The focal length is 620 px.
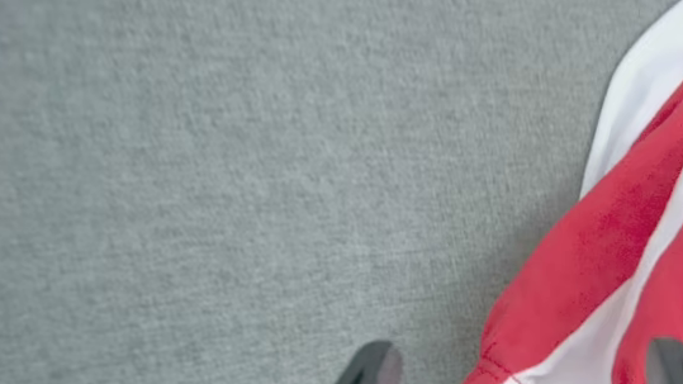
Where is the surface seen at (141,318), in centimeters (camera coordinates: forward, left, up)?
(15.6, 4.5, -3.0)

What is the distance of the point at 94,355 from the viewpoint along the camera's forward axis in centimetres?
15.2

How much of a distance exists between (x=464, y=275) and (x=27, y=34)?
11.8 cm

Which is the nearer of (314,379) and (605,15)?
(314,379)

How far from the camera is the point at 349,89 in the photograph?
0.581ft

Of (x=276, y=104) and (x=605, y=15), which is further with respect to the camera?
(x=605, y=15)

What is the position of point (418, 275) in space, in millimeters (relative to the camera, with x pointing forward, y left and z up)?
(175, -21, -23)

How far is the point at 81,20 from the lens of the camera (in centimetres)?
16.3

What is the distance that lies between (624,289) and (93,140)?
0.445ft

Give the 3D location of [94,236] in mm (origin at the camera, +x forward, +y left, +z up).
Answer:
(156, 54, -11)

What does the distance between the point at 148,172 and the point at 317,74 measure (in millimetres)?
49

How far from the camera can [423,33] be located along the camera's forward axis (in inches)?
7.35

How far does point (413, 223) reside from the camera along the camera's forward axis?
0.176 metres

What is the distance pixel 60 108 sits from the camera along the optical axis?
0.159 m

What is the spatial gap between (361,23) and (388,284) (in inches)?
2.85

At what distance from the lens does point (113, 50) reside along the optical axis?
0.164 m

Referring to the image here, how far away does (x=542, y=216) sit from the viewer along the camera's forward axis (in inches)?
7.44

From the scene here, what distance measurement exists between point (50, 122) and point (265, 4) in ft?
0.189

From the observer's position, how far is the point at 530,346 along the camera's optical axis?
0.500 ft

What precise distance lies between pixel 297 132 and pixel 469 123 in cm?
5.1
